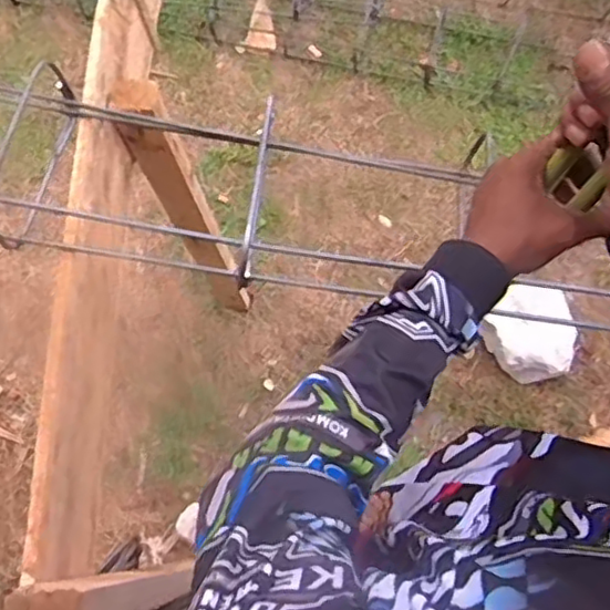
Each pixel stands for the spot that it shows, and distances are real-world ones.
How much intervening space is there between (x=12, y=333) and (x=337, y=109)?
0.925 metres

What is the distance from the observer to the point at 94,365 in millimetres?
734

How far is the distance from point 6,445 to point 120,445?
0.780 ft

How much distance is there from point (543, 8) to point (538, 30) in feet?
0.202

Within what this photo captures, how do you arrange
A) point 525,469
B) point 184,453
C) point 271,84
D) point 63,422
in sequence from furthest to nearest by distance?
point 271,84, point 184,453, point 63,422, point 525,469

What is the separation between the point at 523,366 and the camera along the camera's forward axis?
1.457 metres

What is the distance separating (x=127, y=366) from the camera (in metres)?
1.449

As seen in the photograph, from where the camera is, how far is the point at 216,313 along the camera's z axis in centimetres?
151.2

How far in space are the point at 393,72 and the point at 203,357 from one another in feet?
2.784

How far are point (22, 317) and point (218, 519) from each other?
4.134 feet

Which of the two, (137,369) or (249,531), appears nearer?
(249,531)

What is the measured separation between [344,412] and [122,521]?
108.9 cm

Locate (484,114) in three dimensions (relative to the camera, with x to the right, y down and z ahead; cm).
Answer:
(44.1, -46.9, 170.6)

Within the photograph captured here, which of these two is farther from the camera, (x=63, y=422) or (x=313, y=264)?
(x=313, y=264)

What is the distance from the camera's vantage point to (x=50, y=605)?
518mm

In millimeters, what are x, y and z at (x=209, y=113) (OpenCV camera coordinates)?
(-236, -475, 1706)

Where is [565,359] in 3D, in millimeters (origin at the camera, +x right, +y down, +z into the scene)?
(537, 112, 1439)

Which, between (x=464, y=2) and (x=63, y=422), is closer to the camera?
(x=63, y=422)

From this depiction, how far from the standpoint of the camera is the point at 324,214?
1.622 metres

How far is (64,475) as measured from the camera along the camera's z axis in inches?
25.99

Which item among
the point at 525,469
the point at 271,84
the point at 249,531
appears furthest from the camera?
the point at 271,84

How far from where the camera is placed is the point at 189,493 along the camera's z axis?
54.16 inches

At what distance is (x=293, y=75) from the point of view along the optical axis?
1724 millimetres
